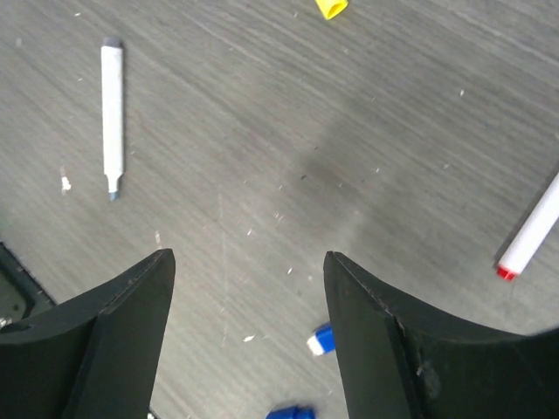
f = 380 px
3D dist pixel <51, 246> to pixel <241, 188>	7.6 inches
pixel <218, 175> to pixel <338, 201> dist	3.1 inches
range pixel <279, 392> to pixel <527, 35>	9.3 inches
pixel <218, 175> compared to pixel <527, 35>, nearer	pixel <527, 35>
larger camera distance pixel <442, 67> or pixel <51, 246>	pixel <51, 246>
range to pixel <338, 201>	8.4 inches
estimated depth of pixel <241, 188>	9.2 inches
